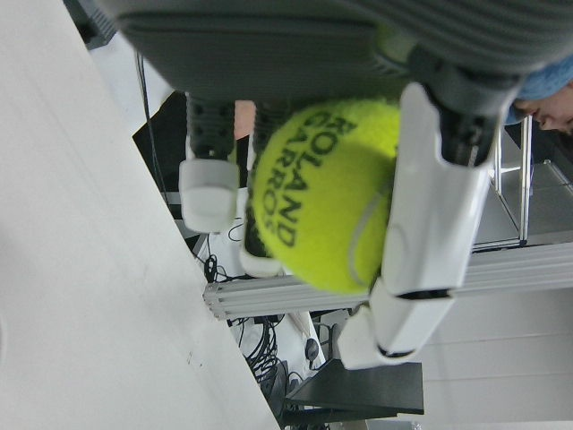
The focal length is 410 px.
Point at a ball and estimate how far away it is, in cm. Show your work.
Pixel: (326, 193)
Opposite edges: (309, 283), (331, 99)
Span in the image = sqrt((331 - 309)^2 + (283 - 99)^2) = 185 px
Actual span ≈ 4.9 cm
Depth = focal length * actual span / span in the image = 410 * 4.9 / 185 = 10.9 cm
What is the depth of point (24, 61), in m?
0.423
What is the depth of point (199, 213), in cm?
13.6
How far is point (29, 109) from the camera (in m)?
0.421
